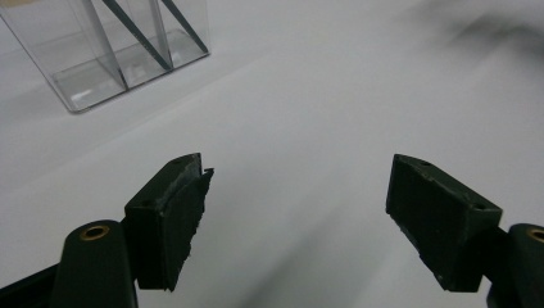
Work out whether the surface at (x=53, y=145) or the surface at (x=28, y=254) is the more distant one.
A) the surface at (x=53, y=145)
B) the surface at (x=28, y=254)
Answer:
A)
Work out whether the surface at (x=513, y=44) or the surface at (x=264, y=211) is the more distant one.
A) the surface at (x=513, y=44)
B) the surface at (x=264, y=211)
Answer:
A)
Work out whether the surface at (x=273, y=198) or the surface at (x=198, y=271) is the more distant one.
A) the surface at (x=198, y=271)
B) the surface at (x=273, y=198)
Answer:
B)
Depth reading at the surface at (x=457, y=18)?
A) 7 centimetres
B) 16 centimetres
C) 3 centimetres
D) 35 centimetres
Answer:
D)
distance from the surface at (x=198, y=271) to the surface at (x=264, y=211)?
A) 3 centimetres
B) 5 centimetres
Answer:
B)
